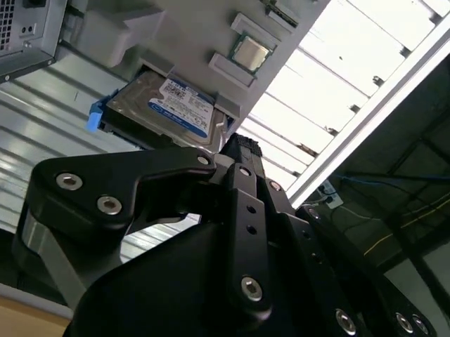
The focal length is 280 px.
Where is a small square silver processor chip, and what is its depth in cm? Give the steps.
Location: (250, 54)
Endpoints: (237, 45), (263, 62)
Size in the image = √((263 - 237)² + (62 - 45)²) = 31 px
Physical size ≈ 3.4 cm
Distance from the camera = focal length · physical size / size in the image = 280 · 3.4 / 31 = 30.7 cm
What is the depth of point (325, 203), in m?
1.466
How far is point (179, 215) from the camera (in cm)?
10.9
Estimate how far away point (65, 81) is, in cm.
35.4
